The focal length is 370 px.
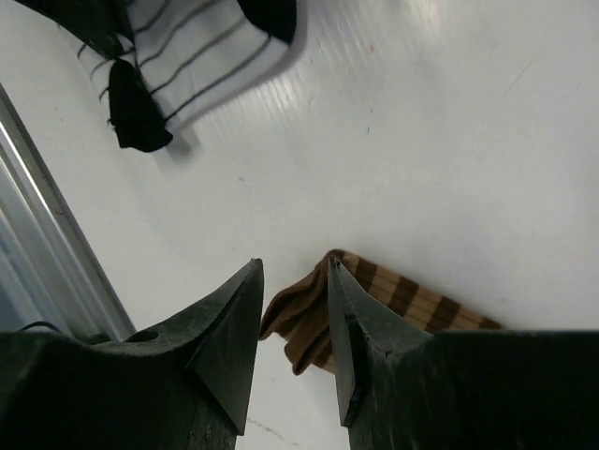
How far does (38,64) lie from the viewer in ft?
0.80

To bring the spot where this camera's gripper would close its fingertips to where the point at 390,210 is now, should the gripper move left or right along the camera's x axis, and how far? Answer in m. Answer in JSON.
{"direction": "right", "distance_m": 0.051}

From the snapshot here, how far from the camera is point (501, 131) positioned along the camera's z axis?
0.18 metres

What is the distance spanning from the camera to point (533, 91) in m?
0.17

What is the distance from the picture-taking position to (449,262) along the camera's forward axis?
0.652ft

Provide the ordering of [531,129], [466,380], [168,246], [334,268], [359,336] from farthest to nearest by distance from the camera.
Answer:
[168,246], [531,129], [334,268], [359,336], [466,380]

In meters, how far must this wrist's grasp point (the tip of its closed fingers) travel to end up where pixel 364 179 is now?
0.08

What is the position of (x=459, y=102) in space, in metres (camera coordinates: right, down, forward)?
(0.074, -0.058, 0.178)

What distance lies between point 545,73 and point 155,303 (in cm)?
27.2

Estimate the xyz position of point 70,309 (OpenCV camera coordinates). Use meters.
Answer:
(-0.189, 0.069, 0.292)

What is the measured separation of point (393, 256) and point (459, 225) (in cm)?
3.9

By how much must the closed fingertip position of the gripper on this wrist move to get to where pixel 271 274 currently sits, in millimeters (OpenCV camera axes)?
(-17, 14, 83)

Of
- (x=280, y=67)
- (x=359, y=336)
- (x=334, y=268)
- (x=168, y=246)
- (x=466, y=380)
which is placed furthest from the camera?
(x=168, y=246)

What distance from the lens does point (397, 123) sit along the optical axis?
0.19 metres

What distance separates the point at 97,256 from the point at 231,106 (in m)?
0.16

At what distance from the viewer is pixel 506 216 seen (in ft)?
0.61

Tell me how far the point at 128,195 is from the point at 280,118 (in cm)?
12.1

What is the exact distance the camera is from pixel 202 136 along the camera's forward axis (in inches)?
8.72

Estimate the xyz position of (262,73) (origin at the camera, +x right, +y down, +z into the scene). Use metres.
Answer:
(-0.024, -0.082, 0.201)

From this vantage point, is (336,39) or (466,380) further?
(336,39)

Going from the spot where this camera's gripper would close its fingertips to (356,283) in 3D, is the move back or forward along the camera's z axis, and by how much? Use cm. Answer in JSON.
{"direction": "back", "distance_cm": 3.2}

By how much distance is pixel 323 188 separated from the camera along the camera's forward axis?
0.685 ft

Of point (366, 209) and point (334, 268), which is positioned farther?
point (366, 209)

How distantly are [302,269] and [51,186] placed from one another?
0.653 ft

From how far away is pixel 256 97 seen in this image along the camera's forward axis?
20.6 centimetres

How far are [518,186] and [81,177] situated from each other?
0.27 m
